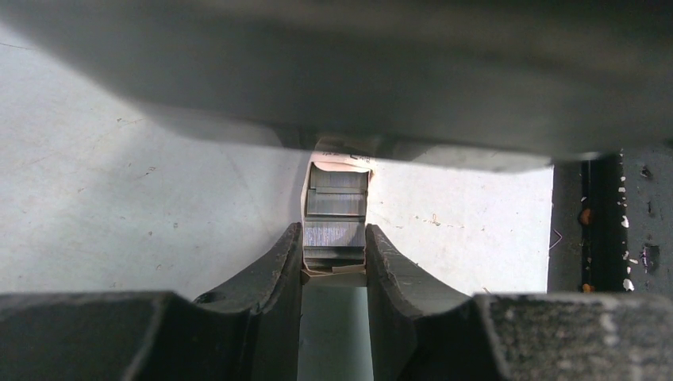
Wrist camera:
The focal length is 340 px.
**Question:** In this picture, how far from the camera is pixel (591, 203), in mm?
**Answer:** Roughly 191 millimeters

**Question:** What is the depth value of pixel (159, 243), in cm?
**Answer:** Roughly 14.8 centimeters

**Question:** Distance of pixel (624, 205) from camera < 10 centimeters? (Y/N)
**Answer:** N

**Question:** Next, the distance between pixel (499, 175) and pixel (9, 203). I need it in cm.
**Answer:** Roughly 23.4 centimeters

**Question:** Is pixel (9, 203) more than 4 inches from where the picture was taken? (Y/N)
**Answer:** Y

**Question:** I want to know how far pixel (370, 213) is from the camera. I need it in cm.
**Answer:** Roughly 16.3 centimeters

